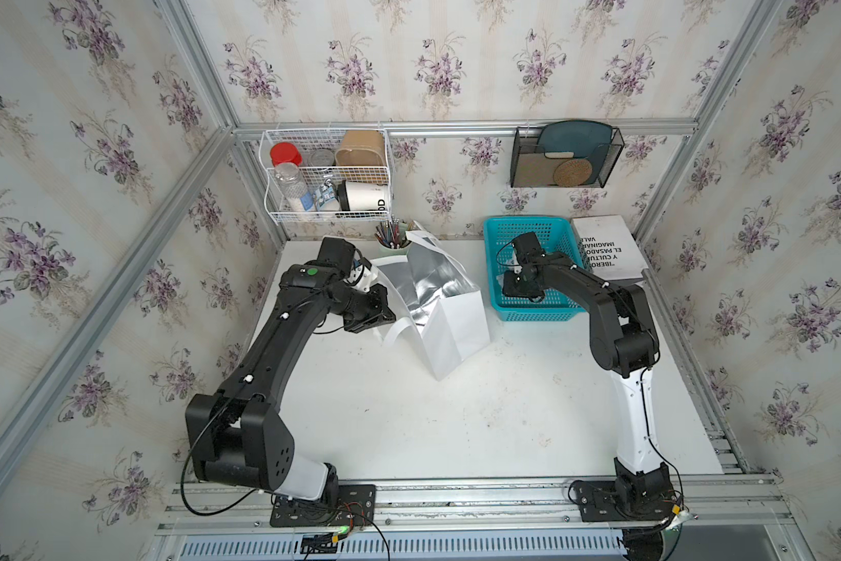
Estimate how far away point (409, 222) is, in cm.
122.2
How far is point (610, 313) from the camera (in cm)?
60.4
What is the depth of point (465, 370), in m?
0.940
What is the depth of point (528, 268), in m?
0.814
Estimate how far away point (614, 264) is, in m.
1.055
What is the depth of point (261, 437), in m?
0.410
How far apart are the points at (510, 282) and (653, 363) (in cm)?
41.9
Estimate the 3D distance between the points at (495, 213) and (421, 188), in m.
0.251
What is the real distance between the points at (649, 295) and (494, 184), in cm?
56.6
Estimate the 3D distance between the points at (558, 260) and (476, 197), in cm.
45.2
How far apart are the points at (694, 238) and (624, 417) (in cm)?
63.9
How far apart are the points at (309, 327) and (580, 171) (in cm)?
78.4
